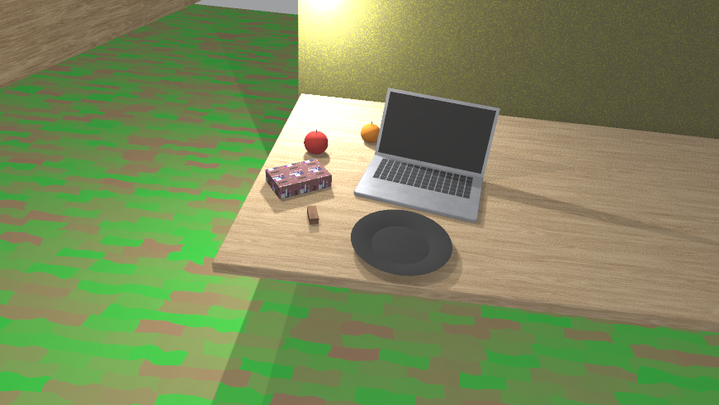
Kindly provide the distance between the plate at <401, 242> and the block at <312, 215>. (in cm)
Approx. 22 cm
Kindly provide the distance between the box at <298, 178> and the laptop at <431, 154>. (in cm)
Approx. 40 cm
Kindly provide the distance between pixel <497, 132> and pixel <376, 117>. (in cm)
Approx. 42 cm
